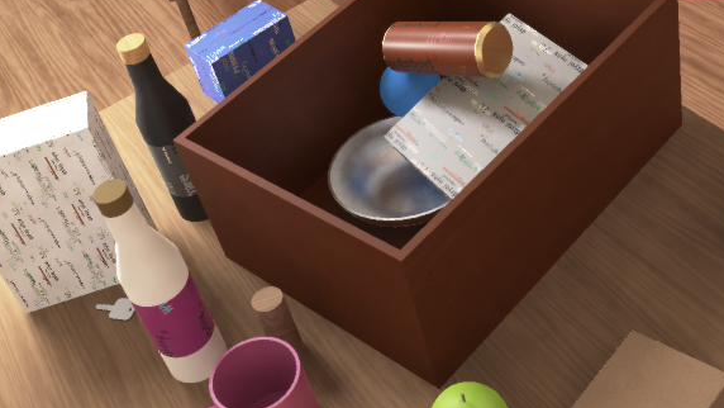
> The point at 443,397 — depth? A rough figure will do.
0.85 metres
> The book at 482,110 — depth? A rough figure will do.
1.03 metres
> The mug at 253,389 — depth? A rough figure will do.
0.94 metres
> The point at 31,376 — depth? A rough figure will do.
1.04 metres
